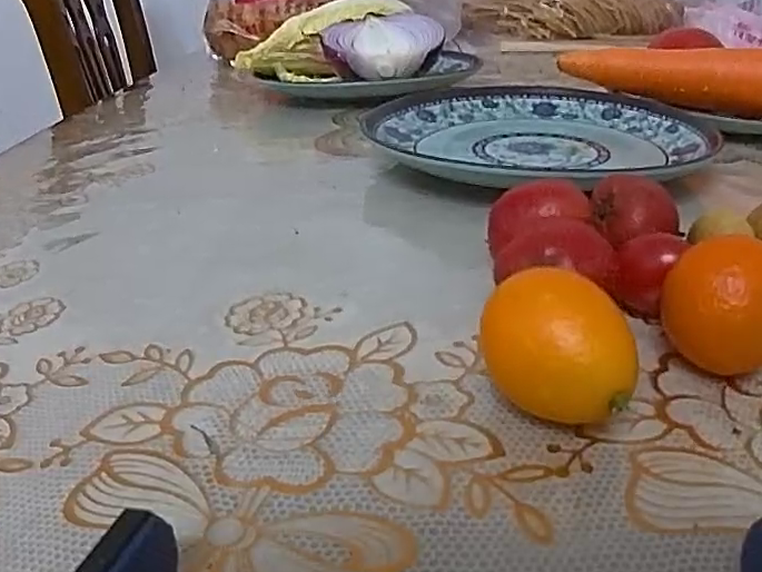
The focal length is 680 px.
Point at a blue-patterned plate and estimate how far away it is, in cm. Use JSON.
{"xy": [493, 137], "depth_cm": 34.7}
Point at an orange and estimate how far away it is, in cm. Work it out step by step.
Position in the image: (554, 343)
Opposite edges: (505, 279), (610, 415)
Size in pixels = sqrt((610 - 505)^2 + (415 - 279)^2) = 172 px
Actual size: about 3.6 cm
Distance = focal length * actual size / size in pixels = 680 * 3.6 / 172 = 14.2 cm
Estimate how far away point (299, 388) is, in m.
0.164
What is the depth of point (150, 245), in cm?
24.3
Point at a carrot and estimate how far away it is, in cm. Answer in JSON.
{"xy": [734, 81], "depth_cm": 36.7}
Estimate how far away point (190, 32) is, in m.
1.204
